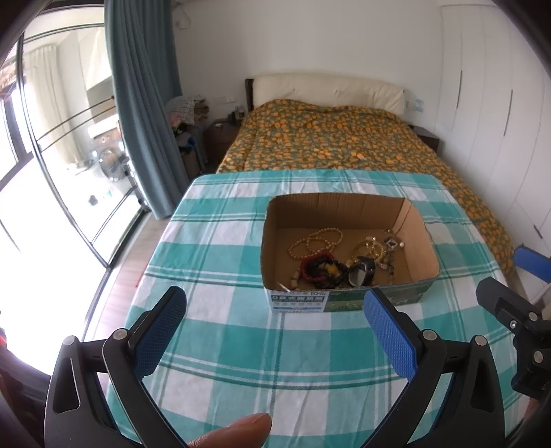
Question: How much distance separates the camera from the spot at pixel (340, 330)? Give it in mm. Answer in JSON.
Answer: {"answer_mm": 277}

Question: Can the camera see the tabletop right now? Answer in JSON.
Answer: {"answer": true}

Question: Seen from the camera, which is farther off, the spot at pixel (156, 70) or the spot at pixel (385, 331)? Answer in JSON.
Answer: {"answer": "spot at pixel (156, 70)"}

